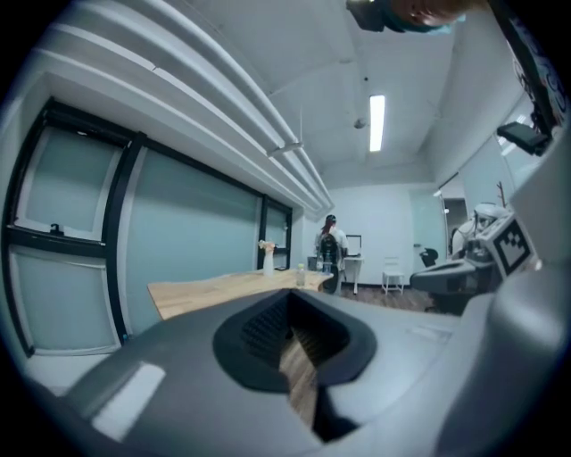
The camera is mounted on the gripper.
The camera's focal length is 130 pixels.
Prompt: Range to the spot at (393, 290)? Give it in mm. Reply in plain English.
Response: From where the picture was taken, the spot at (393, 290) is about 2432 mm away.

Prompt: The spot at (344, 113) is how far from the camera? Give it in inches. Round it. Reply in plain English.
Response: In camera coordinates, the spot at (344, 113) has a depth of 77 in.

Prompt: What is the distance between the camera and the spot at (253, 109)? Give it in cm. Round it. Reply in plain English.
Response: The spot at (253, 109) sits 96 cm from the camera.

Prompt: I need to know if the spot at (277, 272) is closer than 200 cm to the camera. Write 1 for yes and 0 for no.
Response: 1

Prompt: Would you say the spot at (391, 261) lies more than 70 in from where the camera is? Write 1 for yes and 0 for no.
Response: 1

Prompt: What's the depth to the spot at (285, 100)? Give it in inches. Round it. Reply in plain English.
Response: Seen from the camera, the spot at (285, 100) lies at a depth of 71 in.

